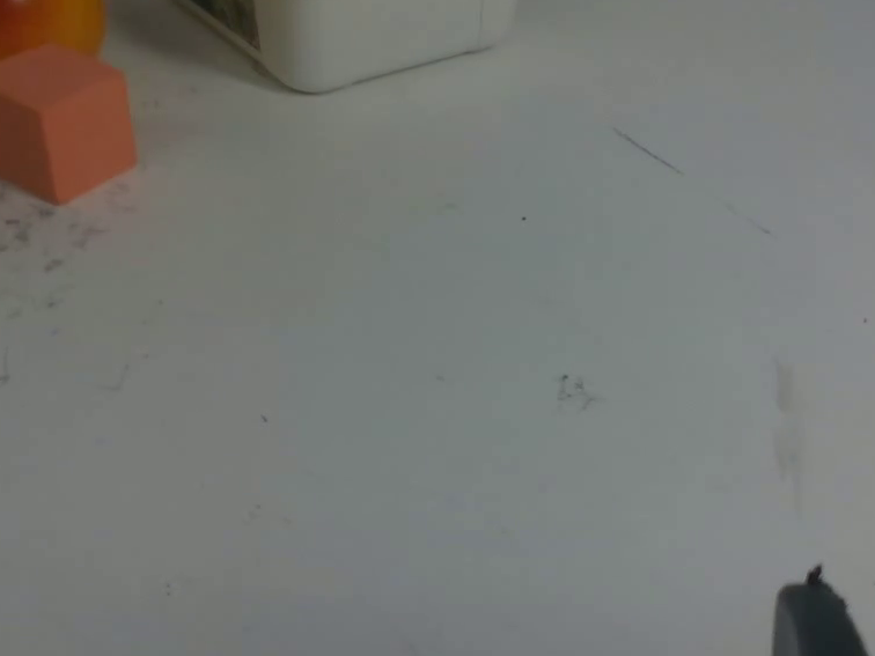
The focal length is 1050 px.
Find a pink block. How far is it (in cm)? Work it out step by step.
Pixel: (50, 126)
Endpoints: (30, 49), (79, 195)
Size in the image = √((79 - 30)² + (195 - 49)²) = 154 px
True size ≈ 4.7 cm
Distance from the camera = focal length × true size / size in the image = 1050 × 4.7 / 154 = 32.0 cm
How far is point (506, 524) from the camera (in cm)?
27.3
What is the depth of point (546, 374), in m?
0.316
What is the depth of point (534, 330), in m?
0.330
